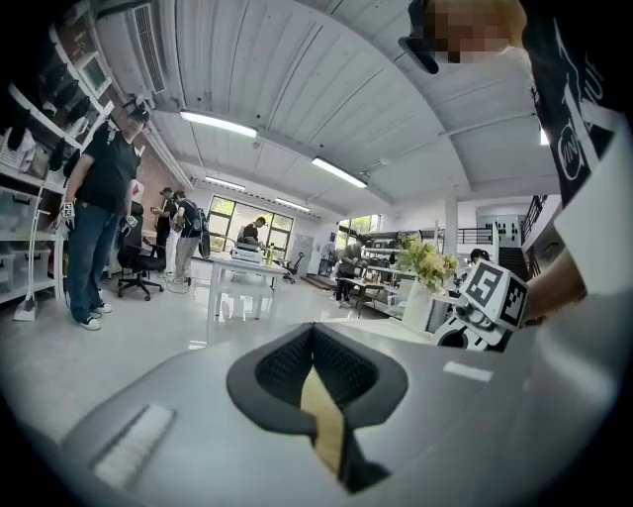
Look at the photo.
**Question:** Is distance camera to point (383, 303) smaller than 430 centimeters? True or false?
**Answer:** True.

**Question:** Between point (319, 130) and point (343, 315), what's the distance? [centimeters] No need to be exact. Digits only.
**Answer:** 343

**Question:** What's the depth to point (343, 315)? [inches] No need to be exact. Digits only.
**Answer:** 110

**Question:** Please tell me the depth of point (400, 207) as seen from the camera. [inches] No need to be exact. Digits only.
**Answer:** 141

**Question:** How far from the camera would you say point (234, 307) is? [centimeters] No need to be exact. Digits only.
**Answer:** 208

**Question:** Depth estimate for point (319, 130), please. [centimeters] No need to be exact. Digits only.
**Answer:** 210

